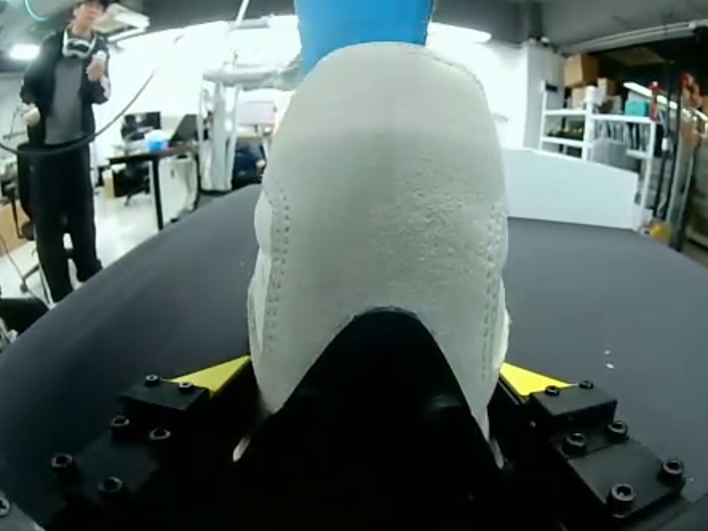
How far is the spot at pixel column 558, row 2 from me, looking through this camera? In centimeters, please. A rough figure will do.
About 298 cm
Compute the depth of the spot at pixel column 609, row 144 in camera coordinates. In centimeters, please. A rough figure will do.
About 245 cm
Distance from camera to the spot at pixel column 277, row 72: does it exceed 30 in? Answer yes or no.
Yes
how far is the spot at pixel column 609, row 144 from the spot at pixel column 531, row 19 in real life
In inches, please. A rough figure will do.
About 107 in
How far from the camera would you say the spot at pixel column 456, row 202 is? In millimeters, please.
About 70 mm
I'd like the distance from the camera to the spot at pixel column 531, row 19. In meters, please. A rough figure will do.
About 3.54 m
